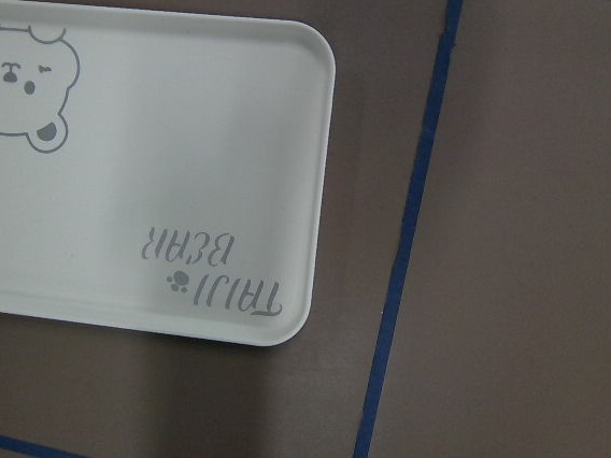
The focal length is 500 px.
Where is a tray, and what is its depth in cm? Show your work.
Position in the image: (129, 156)
Edges: (111, 325), (135, 10)
Apparent size = √((135 - 111)² + (325 - 10)²) = 316 px
Real size ≈ 22.4 cm
Depth = focal length · real size / apparent size = 500 · 22.4 / 316 = 35.4 cm
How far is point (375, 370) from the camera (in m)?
0.349
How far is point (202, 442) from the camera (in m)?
0.361
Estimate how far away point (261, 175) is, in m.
0.349
